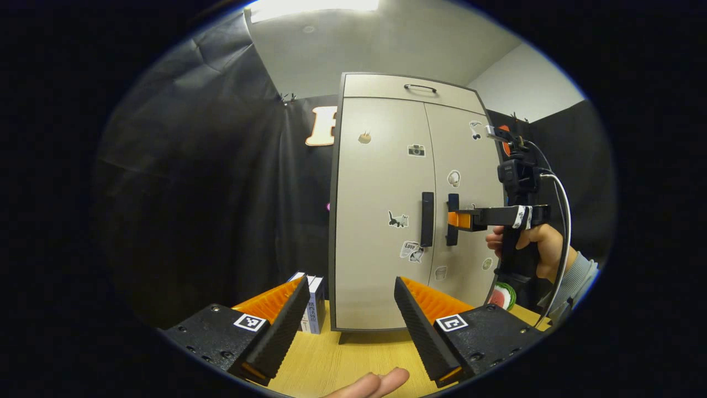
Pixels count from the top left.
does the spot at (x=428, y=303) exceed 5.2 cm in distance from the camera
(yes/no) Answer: Yes
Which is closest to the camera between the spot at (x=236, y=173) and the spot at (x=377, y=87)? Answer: spot at (x=377, y=87)
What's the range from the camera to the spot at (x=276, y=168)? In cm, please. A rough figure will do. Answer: 88
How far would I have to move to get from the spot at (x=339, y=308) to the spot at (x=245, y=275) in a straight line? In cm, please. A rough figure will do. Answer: 47
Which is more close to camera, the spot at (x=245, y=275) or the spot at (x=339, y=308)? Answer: spot at (x=339, y=308)
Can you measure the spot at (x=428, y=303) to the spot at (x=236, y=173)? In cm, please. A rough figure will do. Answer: 71
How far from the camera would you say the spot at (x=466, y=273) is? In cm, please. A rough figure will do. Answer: 39
